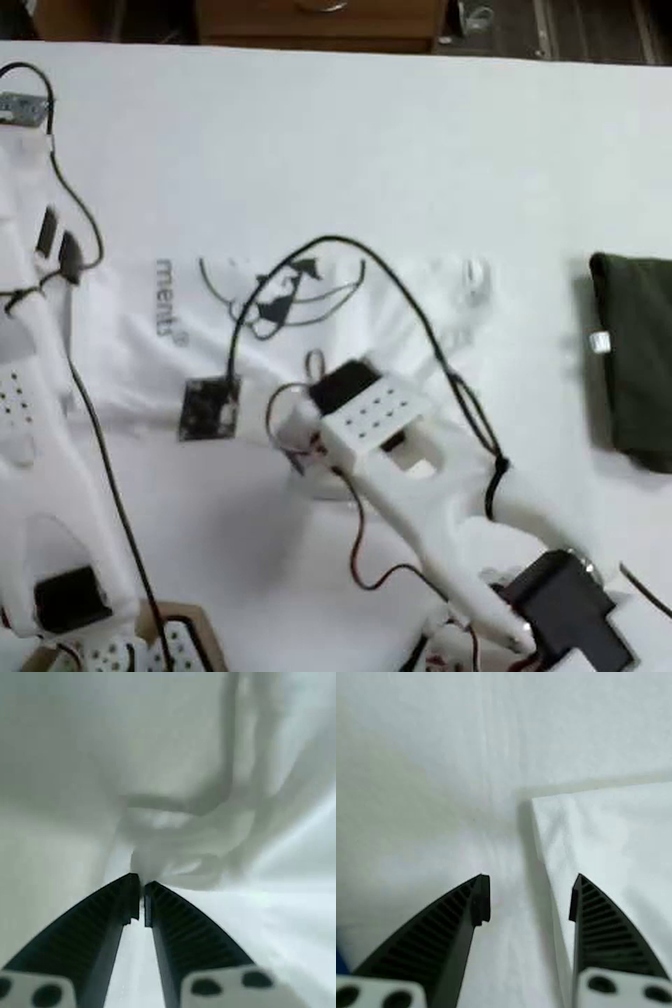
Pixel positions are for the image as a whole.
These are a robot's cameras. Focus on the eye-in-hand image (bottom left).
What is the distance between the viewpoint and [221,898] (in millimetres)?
148

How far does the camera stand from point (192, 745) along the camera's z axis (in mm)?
123

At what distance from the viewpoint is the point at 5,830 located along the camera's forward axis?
13.2 cm

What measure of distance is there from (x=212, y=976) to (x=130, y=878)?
59 mm

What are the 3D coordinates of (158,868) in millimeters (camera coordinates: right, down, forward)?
(-5, 13, 141)

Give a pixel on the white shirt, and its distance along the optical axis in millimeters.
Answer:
(185,862), 141 millimeters

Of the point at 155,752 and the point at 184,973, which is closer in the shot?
the point at 184,973

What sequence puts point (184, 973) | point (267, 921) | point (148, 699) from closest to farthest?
point (184, 973), point (148, 699), point (267, 921)

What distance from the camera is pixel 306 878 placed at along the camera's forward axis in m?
0.15

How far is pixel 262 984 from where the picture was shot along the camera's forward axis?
0.07m

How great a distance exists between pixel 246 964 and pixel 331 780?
8.6 cm

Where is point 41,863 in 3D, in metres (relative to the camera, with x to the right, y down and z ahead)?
(-0.057, 0.011, 0.140)

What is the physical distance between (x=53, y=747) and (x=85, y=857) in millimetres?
48

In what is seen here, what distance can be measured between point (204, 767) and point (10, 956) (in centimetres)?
13.4

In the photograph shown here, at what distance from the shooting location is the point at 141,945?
0.16m

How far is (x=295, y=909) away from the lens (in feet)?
0.52

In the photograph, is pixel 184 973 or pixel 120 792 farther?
pixel 120 792

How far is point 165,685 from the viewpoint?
4.49 inches
